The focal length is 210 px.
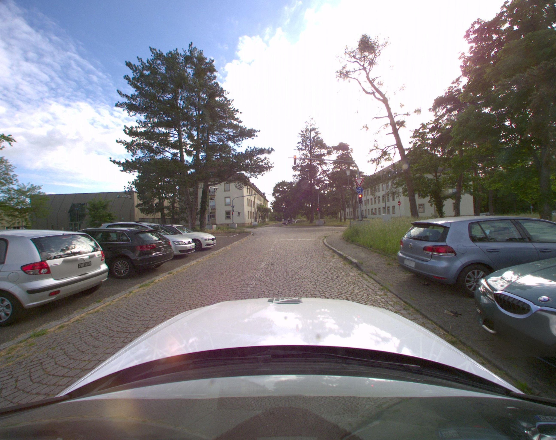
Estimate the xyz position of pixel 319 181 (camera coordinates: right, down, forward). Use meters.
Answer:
(7.44, -7.25, 40.98)

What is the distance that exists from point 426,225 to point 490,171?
172 feet

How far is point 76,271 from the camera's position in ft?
13.3

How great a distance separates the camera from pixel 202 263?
8.30 meters

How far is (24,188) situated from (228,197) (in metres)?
32.9

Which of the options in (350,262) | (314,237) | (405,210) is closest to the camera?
(350,262)

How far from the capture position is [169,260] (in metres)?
7.24

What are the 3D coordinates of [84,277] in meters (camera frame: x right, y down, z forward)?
(-3.92, 1.15, 4.14)

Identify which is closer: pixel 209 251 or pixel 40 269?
pixel 40 269

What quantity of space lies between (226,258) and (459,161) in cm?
2258

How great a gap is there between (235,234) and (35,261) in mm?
19124

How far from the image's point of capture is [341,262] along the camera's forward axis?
7454 mm

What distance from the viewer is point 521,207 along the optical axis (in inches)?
2497

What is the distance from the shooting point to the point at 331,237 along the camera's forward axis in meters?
15.4

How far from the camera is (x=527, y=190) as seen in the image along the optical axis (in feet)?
57.4

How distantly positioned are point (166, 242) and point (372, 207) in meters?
73.2

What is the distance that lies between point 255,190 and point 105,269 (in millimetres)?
67769

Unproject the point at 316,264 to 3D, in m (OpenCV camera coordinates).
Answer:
(1.17, 1.53, 7.09)

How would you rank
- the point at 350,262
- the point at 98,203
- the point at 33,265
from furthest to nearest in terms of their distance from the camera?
1. the point at 98,203
2. the point at 350,262
3. the point at 33,265

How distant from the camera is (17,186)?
30905 millimetres

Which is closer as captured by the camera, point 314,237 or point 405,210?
point 314,237

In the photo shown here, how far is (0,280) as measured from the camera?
336 centimetres

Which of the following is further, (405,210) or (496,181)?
(405,210)
